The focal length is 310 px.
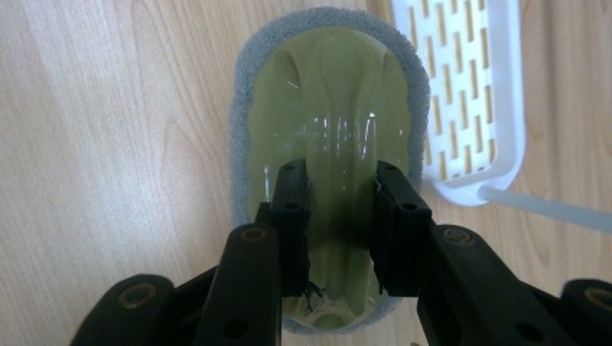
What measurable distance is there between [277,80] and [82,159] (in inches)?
4.50

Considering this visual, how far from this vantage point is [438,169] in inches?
7.14

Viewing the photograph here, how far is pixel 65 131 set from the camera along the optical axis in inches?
5.76

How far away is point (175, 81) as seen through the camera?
0.154 m

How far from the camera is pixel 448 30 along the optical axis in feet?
0.565

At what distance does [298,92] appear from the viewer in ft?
0.310

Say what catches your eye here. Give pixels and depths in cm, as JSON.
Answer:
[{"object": "white slotted rack", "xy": [469, 92], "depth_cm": 18.1}, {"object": "scrubber", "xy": [332, 108], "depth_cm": 9.1}]

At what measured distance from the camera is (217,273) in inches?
2.38

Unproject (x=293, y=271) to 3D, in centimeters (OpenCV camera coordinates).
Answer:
(-0.3, 2.5, 8.1)

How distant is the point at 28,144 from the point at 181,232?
0.080m

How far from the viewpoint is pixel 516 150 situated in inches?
7.11

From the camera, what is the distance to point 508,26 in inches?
6.66

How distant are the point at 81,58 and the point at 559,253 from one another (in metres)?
0.324

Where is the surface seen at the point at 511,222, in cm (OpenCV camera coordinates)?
(14.3, 3.4, 21.6)

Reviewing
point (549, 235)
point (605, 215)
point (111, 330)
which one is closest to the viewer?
point (111, 330)

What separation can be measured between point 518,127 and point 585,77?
0.084m

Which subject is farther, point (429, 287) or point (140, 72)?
point (140, 72)

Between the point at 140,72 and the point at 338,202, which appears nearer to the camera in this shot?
the point at 338,202
